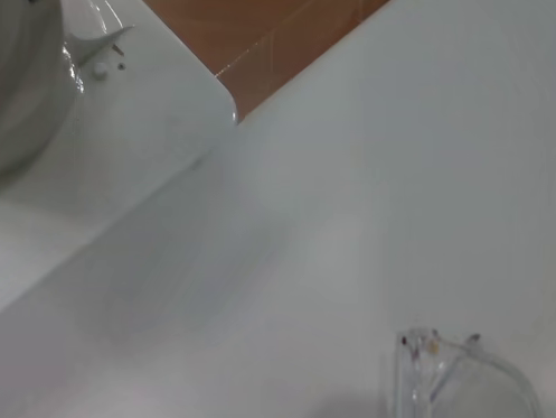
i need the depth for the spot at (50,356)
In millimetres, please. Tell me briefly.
172 mm, roughly.
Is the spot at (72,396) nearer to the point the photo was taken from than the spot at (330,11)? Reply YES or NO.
YES.
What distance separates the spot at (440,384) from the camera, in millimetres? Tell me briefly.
About 190 mm.
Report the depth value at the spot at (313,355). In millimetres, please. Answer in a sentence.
The spot at (313,355) sits about 184 mm away.
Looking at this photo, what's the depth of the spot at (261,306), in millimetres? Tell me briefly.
Maybe 184 mm.
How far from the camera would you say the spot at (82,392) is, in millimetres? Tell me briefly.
Around 172 mm.
